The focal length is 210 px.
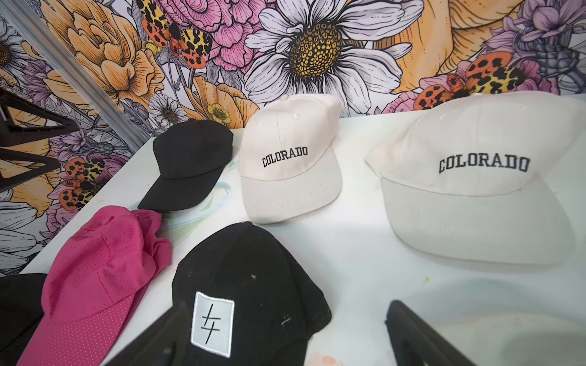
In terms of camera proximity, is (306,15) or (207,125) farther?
(207,125)

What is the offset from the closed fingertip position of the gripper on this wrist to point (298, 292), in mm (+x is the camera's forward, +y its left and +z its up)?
(120, -10, -49)

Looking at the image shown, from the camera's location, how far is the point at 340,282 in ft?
0.798

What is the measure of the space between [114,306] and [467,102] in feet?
1.732

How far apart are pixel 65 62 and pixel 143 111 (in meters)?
0.176

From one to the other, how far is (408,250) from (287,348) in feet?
0.557

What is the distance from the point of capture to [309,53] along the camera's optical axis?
387 mm

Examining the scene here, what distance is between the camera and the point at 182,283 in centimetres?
23.6

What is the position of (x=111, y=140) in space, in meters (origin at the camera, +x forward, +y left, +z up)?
(0.611, 0.524, 0.142)

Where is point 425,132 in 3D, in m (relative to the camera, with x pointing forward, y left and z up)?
(0.272, -0.183, 0.073)

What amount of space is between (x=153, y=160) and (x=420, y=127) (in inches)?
23.94

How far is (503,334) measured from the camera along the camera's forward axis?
181 mm

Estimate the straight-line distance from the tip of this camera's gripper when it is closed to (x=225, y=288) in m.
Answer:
0.134

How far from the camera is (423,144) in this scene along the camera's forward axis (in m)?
0.272

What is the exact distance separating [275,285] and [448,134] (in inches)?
10.46

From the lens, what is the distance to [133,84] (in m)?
0.522

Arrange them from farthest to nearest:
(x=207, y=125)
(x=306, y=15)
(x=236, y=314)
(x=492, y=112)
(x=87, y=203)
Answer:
(x=87, y=203), (x=207, y=125), (x=306, y=15), (x=492, y=112), (x=236, y=314)

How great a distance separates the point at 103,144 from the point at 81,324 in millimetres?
503

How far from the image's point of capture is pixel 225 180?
0.424 metres

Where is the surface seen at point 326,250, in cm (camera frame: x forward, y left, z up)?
(27.1, -5.2, -7.4)

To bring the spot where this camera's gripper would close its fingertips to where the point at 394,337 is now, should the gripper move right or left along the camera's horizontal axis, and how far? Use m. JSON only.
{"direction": "right", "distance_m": 0.044}

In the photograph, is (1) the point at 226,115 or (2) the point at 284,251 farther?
(1) the point at 226,115

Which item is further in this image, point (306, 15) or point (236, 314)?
point (306, 15)

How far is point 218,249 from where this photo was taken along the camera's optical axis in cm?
23.6

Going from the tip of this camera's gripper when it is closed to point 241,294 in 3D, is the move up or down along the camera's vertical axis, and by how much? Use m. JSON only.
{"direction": "down", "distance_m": 0.045}

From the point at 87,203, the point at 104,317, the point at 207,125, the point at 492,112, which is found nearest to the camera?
the point at 492,112

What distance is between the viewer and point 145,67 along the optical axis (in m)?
0.478
